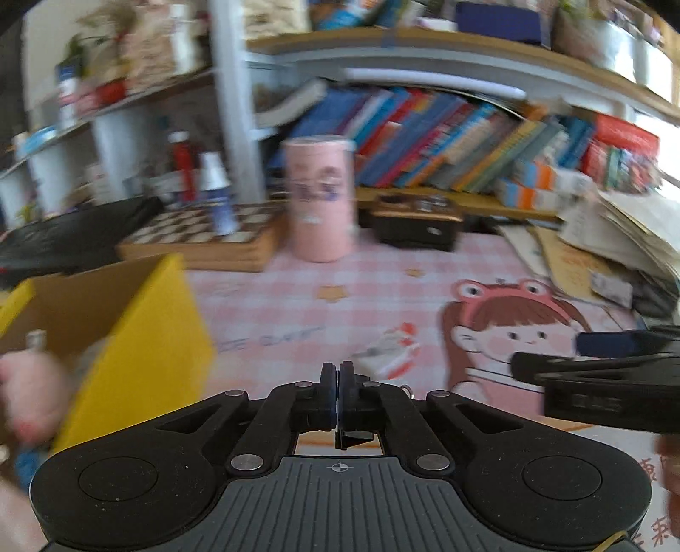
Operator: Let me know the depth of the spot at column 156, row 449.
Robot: 5.7 centimeters
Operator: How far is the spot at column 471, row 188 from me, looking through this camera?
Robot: 51.3 centimeters
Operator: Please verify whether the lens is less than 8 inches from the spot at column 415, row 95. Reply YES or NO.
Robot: NO
